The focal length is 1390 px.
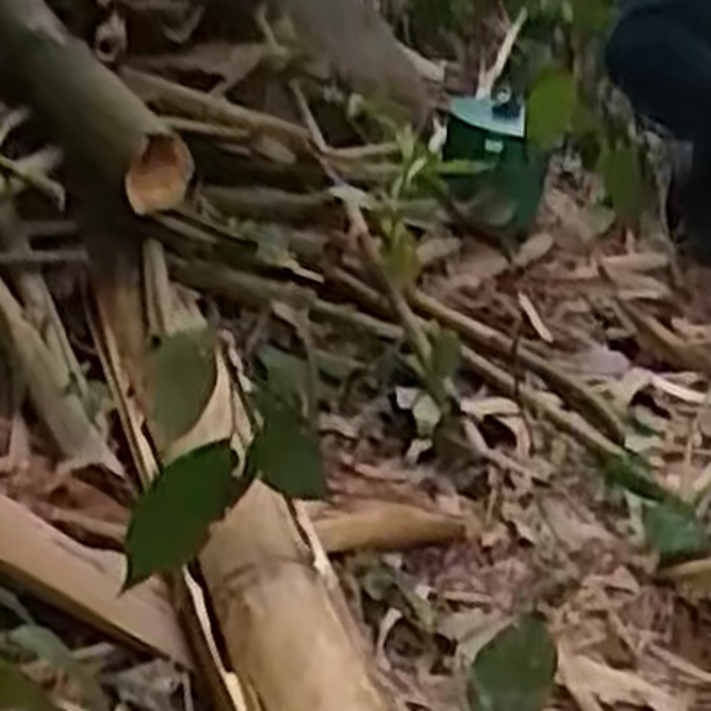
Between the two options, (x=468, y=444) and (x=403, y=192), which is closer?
(x=468, y=444)

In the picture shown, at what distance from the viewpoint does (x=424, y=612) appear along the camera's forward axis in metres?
0.947

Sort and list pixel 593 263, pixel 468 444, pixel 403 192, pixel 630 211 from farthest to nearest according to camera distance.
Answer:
pixel 630 211 > pixel 593 263 > pixel 403 192 > pixel 468 444

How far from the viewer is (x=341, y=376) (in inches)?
49.32

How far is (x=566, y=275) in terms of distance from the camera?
162.2 centimetres

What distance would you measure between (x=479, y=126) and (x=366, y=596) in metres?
0.929

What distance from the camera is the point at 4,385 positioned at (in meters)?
1.070

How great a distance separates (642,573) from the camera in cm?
101.4

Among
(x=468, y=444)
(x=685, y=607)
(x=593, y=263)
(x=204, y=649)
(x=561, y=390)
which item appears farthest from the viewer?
(x=593, y=263)

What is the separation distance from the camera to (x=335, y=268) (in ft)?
4.498

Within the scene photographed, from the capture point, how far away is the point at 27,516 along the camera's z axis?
89.3 cm

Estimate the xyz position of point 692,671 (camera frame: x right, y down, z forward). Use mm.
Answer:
(229, 214, 922)

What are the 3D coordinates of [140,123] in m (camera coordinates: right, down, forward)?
(-0.186, -0.202, 1.263)

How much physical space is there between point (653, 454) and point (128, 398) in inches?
17.88

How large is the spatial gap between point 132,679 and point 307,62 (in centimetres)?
88.2

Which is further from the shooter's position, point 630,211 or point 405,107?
point 630,211

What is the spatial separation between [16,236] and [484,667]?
2.095 feet

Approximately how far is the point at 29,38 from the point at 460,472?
1.937 ft

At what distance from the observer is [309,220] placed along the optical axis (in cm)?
139.1

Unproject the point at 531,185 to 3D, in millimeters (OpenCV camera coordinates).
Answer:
(211, -203, 1679)

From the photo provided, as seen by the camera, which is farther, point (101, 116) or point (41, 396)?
point (101, 116)

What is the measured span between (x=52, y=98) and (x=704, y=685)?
31.77 inches

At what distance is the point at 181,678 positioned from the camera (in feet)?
2.781
